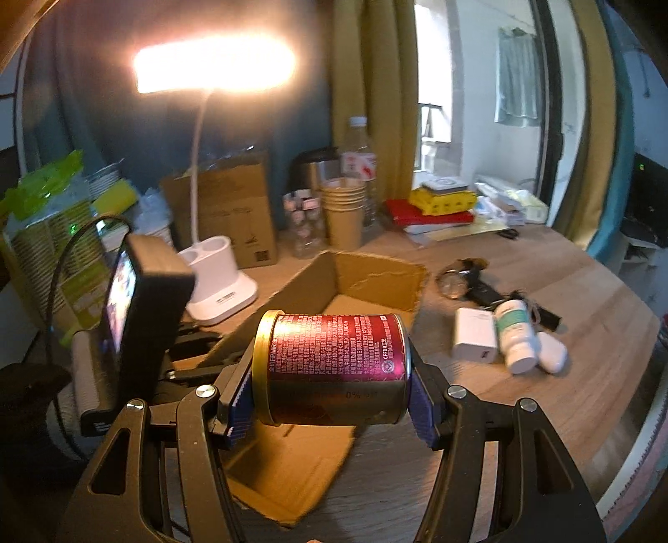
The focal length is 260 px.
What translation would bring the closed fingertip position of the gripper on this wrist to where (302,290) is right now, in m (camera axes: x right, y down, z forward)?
(-0.032, -0.017, 0.152)

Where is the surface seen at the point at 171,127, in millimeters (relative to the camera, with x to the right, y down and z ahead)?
(-295, -272, 357)

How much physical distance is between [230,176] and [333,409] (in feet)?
1.067

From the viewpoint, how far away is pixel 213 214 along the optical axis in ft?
1.178

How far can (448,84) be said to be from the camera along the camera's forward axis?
1.642m

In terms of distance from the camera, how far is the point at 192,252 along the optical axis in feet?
1.058

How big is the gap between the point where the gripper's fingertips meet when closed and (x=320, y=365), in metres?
0.038

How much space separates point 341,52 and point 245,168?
28.4cm

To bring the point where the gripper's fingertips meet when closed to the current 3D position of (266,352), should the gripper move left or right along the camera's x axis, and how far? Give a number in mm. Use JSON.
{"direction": "left", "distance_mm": 25}

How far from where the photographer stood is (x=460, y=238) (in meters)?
0.461

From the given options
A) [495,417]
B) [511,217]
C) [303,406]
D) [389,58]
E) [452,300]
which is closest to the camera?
[495,417]

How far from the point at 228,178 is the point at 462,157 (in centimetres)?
237.4

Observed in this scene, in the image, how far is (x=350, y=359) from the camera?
0.093 metres

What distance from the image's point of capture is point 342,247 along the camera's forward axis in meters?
0.446

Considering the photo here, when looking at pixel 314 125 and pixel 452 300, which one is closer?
pixel 452 300

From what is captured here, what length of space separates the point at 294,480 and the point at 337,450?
0.043 m

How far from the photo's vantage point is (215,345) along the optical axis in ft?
0.658

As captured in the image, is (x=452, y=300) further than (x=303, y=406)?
Yes

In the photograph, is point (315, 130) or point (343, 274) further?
point (315, 130)

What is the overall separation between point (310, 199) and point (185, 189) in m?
0.191

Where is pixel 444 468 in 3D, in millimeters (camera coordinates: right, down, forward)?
(29, 50, 47)

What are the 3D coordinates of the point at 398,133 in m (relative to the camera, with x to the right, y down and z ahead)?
(0.140, -0.285, 0.460)

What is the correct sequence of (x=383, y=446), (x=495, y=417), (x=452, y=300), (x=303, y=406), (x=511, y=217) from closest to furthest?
(x=495, y=417) → (x=303, y=406) → (x=383, y=446) → (x=452, y=300) → (x=511, y=217)

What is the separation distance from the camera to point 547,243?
42.0cm

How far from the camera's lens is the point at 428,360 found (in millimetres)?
245

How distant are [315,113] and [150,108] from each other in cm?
32.6

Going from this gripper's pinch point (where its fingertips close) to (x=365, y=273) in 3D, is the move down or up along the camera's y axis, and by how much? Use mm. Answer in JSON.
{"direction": "up", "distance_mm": 36}
